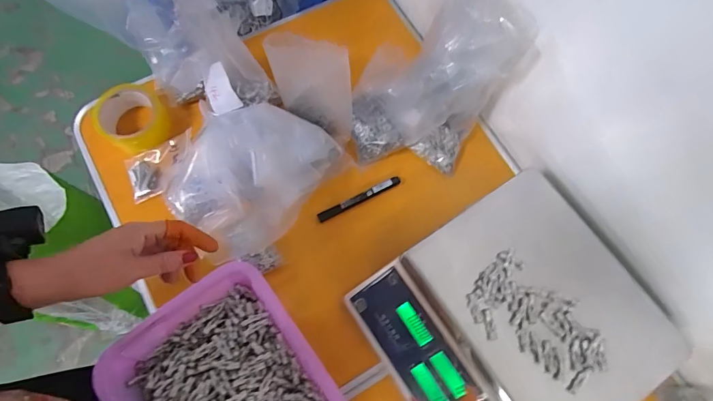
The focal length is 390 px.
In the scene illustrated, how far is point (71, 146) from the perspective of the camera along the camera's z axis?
1.323 metres

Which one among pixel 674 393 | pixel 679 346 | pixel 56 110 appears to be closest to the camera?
pixel 679 346

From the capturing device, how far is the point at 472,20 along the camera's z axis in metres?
0.510

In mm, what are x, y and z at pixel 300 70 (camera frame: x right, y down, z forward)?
(-80, -184, 558)

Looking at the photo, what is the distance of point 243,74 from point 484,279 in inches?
17.50

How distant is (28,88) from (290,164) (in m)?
1.415

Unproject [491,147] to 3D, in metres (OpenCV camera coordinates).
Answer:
(0.215, -0.084, 0.625)

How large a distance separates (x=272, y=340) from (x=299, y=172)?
23.1 centimetres

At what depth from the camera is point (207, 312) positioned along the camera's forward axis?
1.711 ft

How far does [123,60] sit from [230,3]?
3.001 feet

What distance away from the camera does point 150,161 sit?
2.026ft

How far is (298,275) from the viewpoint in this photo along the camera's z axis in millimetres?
598

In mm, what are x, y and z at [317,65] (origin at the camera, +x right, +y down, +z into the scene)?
(-54, -184, 538)

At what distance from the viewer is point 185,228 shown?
1.304 ft

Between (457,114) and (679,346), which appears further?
(457,114)

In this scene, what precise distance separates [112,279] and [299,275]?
0.287 m

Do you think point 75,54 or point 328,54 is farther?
point 75,54

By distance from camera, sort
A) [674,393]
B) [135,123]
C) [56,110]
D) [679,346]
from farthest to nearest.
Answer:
[56,110] > [135,123] > [674,393] > [679,346]

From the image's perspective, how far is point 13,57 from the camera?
1426mm

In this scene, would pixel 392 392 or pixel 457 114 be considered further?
pixel 457 114

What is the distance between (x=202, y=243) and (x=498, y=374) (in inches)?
14.74

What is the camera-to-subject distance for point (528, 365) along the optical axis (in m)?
0.466

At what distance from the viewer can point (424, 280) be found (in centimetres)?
49.5
